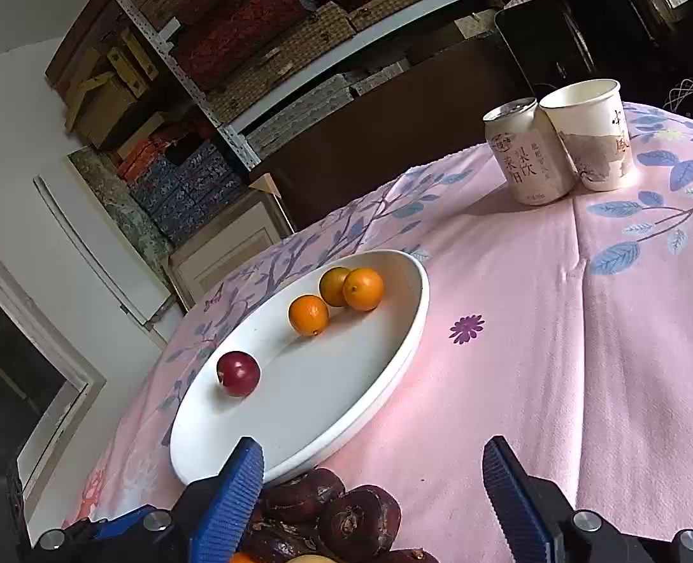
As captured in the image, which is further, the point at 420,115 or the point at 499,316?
the point at 420,115

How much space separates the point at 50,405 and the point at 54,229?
2.194ft

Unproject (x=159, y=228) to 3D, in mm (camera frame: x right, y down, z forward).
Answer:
(-849, -263, 1642)

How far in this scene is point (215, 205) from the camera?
1510 mm

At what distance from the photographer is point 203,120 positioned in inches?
57.11

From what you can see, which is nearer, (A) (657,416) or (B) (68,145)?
(A) (657,416)

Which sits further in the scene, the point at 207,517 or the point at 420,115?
the point at 420,115

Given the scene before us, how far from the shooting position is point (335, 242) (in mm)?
542

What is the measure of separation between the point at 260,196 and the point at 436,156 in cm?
58.7

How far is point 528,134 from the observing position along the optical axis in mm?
288

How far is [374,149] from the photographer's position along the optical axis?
3.785 feet

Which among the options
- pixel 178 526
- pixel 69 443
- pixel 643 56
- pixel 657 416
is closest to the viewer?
pixel 178 526

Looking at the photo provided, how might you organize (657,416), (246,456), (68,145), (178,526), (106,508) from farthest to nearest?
(68,145) → (106,508) → (657,416) → (246,456) → (178,526)

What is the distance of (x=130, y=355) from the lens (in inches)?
53.97

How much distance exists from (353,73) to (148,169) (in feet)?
3.048

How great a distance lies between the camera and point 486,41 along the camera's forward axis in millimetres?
886

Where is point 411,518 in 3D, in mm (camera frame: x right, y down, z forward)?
(31, 114, 164)

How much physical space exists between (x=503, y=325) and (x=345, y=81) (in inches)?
44.63

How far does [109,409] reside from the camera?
3.948 feet

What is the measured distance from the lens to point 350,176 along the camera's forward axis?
1.217 m

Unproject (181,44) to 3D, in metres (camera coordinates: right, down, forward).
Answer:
(-0.537, -0.786, 1.027)

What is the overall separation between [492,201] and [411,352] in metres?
0.225

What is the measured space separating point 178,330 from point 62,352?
91.7 cm
